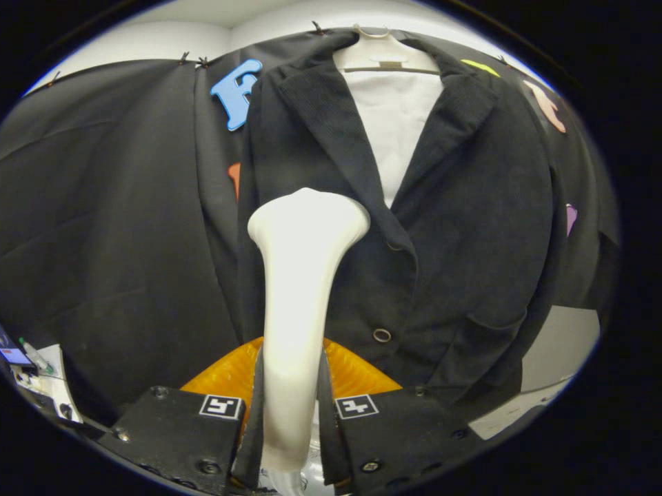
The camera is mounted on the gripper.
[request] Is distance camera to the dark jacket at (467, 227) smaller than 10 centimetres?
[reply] No.
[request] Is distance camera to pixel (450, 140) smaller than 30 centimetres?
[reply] Yes.
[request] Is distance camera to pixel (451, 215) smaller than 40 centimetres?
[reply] Yes.
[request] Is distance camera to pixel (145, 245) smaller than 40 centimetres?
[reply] No.
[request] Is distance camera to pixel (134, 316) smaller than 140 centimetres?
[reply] Yes.
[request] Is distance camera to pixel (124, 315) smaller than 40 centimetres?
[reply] No.
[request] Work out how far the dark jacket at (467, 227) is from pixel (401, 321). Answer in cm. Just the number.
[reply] 13.2
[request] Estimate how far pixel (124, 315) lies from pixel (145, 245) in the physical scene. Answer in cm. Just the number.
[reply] 34.2
